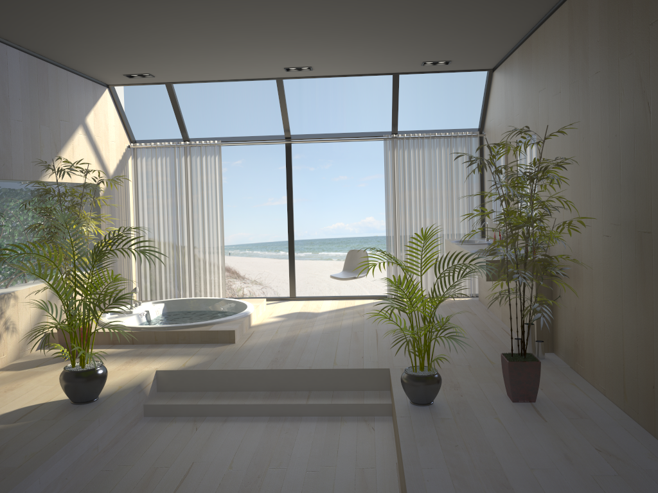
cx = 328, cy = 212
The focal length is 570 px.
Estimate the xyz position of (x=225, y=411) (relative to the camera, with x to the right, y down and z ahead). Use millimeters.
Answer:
(-757, 1465, 4174)

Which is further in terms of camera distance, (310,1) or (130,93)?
(130,93)

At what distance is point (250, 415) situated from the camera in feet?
13.7

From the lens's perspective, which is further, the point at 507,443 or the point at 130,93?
the point at 130,93

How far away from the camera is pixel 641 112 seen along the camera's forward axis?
3084mm

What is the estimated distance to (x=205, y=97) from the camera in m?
16.9

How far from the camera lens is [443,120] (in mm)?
17067

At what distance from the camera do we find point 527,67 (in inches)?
205

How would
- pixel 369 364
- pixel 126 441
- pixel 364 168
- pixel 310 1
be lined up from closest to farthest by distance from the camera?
pixel 126 441
pixel 310 1
pixel 369 364
pixel 364 168

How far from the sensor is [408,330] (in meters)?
3.52

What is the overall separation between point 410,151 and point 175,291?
11.5 feet

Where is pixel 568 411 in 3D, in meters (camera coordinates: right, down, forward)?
(1.44, 1.20, 3.42)

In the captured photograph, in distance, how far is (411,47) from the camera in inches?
216

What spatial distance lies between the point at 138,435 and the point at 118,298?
943 millimetres

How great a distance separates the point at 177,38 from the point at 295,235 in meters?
12.9

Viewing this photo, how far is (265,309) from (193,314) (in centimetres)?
85

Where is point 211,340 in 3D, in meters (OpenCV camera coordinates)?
(-1.09, 1.19, 5.28)

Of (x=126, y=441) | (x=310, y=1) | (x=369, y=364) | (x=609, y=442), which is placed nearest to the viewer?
(x=609, y=442)

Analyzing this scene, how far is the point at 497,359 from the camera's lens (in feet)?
14.8

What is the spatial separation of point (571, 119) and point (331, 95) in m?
13.9

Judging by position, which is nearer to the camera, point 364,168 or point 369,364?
point 369,364

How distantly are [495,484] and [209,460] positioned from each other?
176 cm

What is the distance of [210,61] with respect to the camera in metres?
5.84
